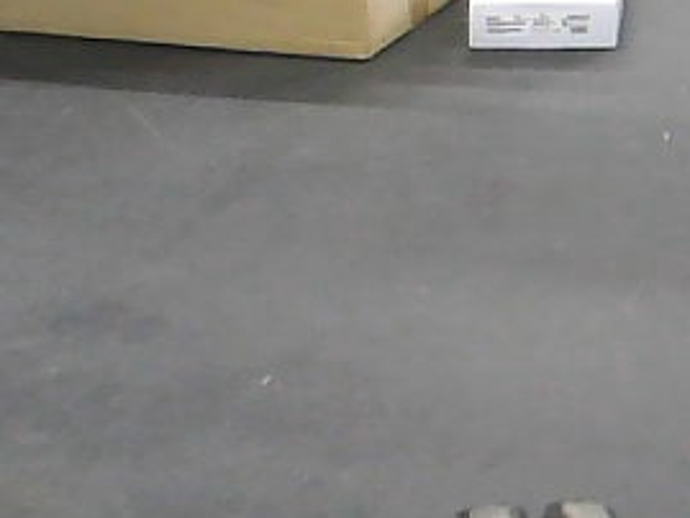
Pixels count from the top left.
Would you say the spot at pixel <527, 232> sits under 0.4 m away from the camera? nope
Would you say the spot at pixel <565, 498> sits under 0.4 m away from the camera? nope
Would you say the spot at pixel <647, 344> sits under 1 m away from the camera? yep
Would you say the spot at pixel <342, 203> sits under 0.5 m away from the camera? nope
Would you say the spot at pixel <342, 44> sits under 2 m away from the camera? yep
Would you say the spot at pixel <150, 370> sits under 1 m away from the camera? yep
